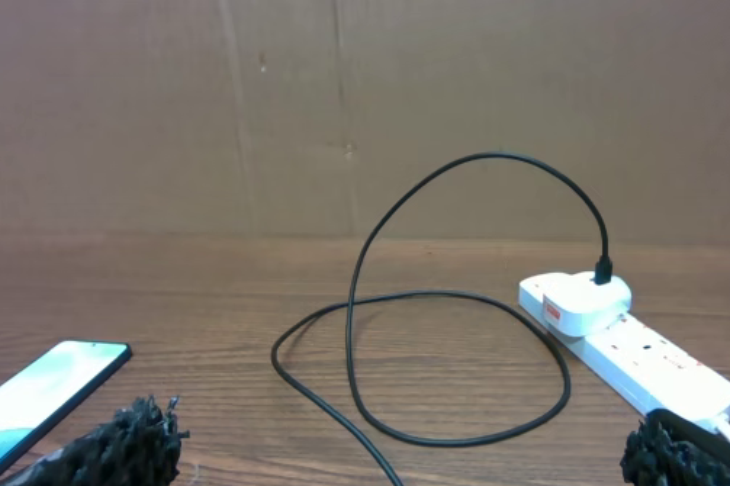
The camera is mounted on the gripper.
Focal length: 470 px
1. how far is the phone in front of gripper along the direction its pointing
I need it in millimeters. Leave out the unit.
196
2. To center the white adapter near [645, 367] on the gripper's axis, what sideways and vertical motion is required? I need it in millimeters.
right: 168, down: 144
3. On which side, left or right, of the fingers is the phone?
left
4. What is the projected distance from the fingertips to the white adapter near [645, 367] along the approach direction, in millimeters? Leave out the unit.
209
